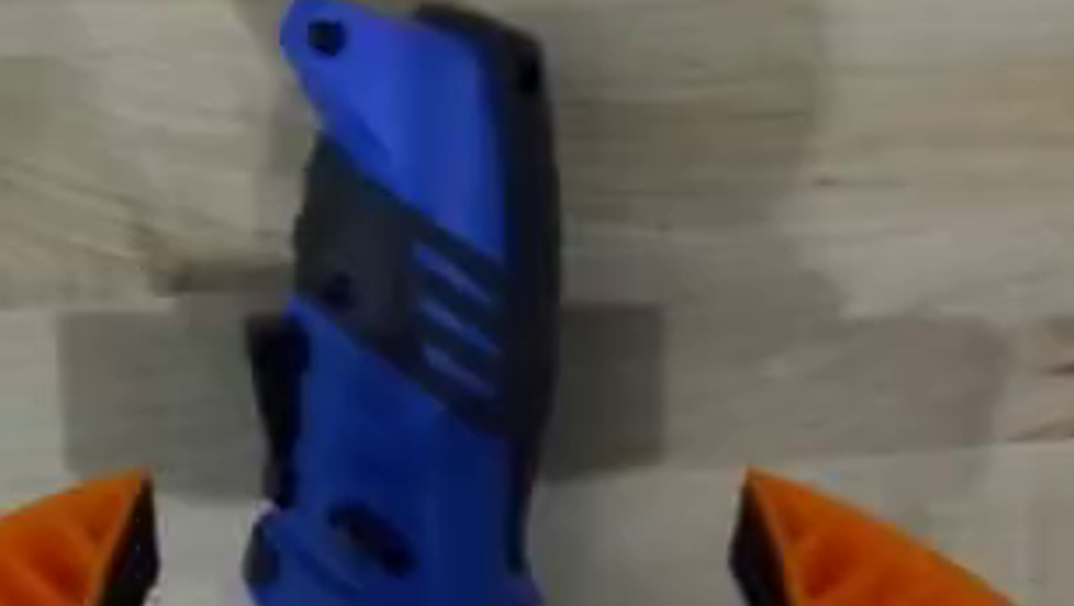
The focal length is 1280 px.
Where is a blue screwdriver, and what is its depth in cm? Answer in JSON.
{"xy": [400, 380], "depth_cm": 21.4}
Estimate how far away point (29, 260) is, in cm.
24.4
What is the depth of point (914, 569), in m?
0.180
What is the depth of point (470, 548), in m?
0.225
